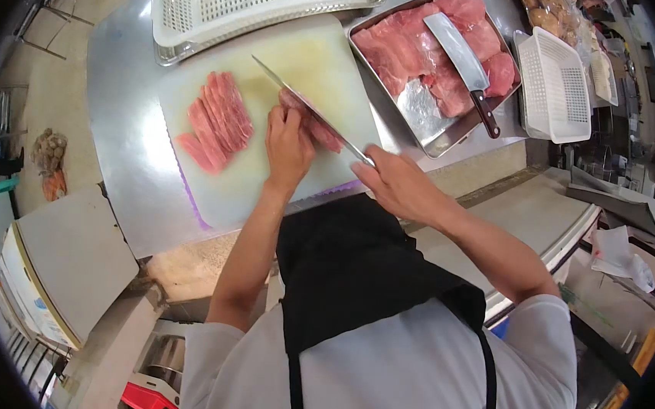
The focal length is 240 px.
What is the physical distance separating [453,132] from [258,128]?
430 mm

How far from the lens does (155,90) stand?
0.37 meters

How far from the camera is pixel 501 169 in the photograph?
5.011 ft

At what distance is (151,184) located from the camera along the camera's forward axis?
0.42 m

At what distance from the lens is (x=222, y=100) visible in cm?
36.0

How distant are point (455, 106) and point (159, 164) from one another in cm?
65.9

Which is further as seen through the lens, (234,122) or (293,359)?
(234,122)

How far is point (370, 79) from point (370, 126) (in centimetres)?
11.1

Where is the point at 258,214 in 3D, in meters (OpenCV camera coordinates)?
(-0.115, 0.017, 0.379)

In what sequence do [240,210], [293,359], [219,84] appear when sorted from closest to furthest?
[293,359] < [219,84] < [240,210]

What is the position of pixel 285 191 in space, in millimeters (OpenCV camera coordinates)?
(-68, -21, 383)

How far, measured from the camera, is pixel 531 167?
1.52 m

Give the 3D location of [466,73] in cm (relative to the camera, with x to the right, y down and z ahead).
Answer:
(29.8, -27.6, 38.1)

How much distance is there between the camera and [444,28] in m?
0.35

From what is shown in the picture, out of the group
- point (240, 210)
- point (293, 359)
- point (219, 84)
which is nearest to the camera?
point (293, 359)

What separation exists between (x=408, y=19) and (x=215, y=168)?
498 millimetres

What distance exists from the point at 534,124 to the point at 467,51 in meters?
0.37

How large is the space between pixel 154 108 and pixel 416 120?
585mm

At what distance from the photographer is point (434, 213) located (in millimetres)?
266

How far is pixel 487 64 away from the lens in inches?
15.56

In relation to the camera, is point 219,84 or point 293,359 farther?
point 219,84

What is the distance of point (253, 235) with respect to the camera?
36.9 cm

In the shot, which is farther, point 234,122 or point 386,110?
point 386,110
